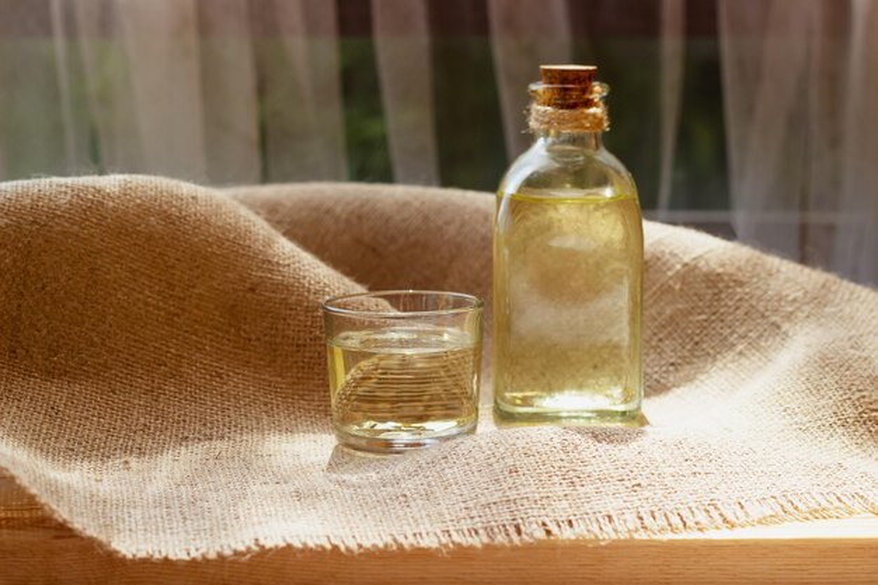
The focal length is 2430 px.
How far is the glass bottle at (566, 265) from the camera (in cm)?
122.7
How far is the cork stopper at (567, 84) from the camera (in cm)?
119.9
